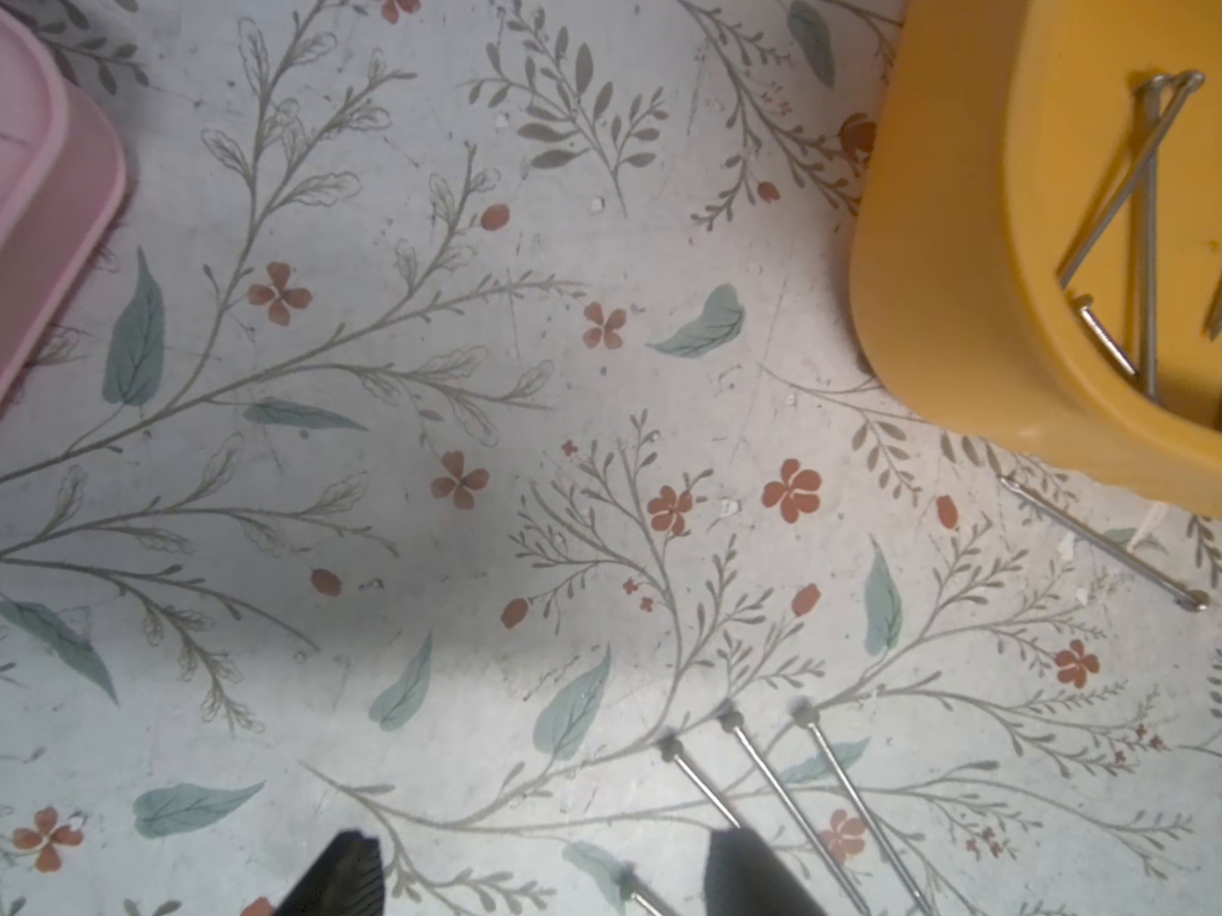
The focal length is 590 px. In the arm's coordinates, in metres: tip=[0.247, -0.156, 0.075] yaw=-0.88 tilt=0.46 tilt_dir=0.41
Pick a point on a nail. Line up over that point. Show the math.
Nail: pixel (1192, 600)
Spot straight below the gripper: (504, 718)
Error right in the picture ≈ 0.207 m
Error up in the picture ≈ 0.026 m
Picture right, in the arm's axes = (cos(yaw), sin(yaw)) = (cos(-0.88), sin(-0.88)) = (0.637, -0.771)
Picture up, in the arm's axes = (-sin(yaw), cos(yaw)) = (0.771, 0.637)
Move = error right · picture right + error up · picture up = 0.207 · (0.637, -0.771) + 0.026 · (0.771, 0.637) = (0.152, -0.143) m
Goal = tip + move = (0.247, -0.156) + (0.152, -0.143) = (0.399, -0.299) m
Distance to move = √(0.152² + (-0.143)²) = 0.209 m
Lined up before the move (within 0.02 m)? 0.209 ≥ 0.02, so no
